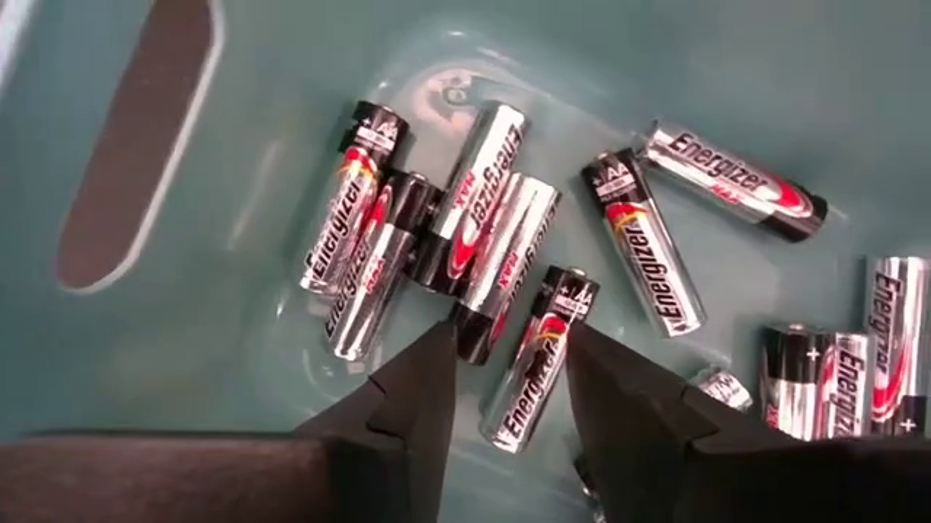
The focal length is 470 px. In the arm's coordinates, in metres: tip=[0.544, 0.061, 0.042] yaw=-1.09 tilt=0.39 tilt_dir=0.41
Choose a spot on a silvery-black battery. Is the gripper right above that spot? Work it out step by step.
Silvery-black battery: at (537, 361)
Spot straight below the gripper: (508, 343)
Offset right in the picture: about 0.007 m
Offset up in the picture: about -0.005 m
Picture right, in the arm's axes = (cos(yaw), sin(yaw)) = (cos(-1.09), sin(-1.09)) = (0.462, -0.887)
Picture up, in the arm's axes = (-sin(yaw), cos(yaw)) = (0.887, 0.462)
Move = offset right * picture right + offset up * picture up = 0.007 * (0.462, -0.887) + (-0.005) * (0.887, 0.462) = (-0.001, -0.009) m
New position = tip + move = (0.544, 0.061) + (-0.001, -0.009) = (0.543, 0.052) m
Length of the move = sqrt((-0.001)^2 + (-0.009)^2) = 0.009 m
Lined up (within 0.02 m)? 0.009 < 0.02, so yes
